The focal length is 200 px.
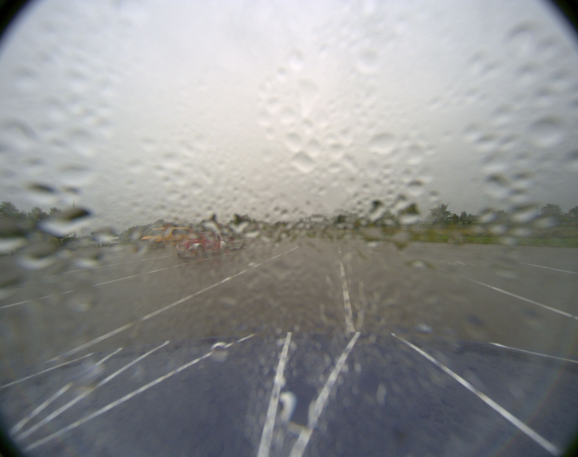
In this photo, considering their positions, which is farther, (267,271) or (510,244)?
(510,244)

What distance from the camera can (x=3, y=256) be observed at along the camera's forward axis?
18.5m

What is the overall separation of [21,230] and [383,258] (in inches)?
1330

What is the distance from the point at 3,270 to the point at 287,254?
45.9ft

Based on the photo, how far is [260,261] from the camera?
10.4 meters

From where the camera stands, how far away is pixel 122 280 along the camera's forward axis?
7.12 metres

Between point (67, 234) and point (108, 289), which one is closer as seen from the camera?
point (108, 289)

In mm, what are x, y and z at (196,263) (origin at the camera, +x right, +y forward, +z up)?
(-5200, 11283, -1795)

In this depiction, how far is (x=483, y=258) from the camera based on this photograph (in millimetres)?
10186

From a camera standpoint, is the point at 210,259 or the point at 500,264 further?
the point at 210,259

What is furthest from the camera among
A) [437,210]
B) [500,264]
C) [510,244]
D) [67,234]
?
[437,210]

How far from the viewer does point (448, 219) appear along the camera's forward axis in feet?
182

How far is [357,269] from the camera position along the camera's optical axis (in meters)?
8.17

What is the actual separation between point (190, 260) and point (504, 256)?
1663 cm

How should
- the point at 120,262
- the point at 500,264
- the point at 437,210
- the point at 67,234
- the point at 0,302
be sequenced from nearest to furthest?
1. the point at 0,302
2. the point at 500,264
3. the point at 120,262
4. the point at 67,234
5. the point at 437,210

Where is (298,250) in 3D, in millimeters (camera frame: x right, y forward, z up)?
(625, 15871, -1496)

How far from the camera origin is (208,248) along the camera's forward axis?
12556mm

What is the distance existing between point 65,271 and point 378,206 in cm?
5481

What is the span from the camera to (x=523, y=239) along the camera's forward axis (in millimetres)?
14144

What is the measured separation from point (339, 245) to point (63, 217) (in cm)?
4018

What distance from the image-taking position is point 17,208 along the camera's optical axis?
2089 centimetres

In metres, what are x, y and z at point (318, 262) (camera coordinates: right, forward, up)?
(1.37, 9.78, -1.55)

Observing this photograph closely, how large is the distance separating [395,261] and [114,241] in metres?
65.8
